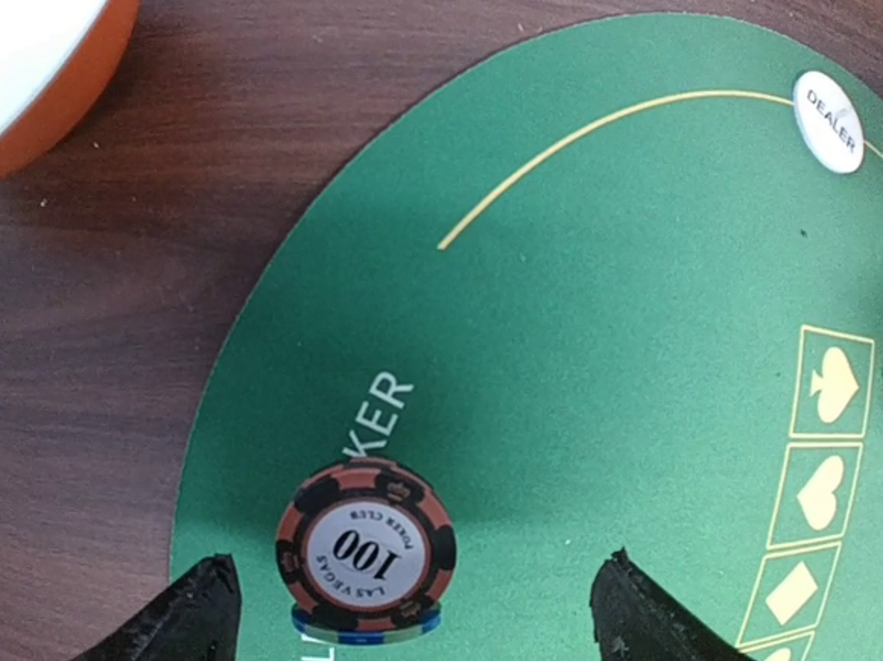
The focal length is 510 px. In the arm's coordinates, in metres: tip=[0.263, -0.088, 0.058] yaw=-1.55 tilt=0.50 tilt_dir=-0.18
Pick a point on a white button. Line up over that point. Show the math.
White button: at (827, 119)
Where the gripper would land: (411, 570)
Error right in the picture ≈ 0.183 m
Error up in the picture ≈ 0.145 m
Picture right, in the arm's axes = (cos(yaw), sin(yaw)) = (cos(-1.55), sin(-1.55)) = (0.021, -1.000)
Picture up, in the arm's axes = (-sin(yaw), cos(yaw)) = (1.000, 0.021)
Move = error right × picture right + error up × picture up = 0.183 × (0.021, -1.000) + 0.145 × (1.000, 0.021) = (0.149, -0.180) m
Goal = tip + move = (0.263, -0.088) + (0.149, -0.180) = (0.412, -0.268) m
Length of the move = √(0.149² + (-0.180)²) = 0.234 m
Lined up to begin with (within 0.02 m)? 0.234 ≥ 0.02, so no
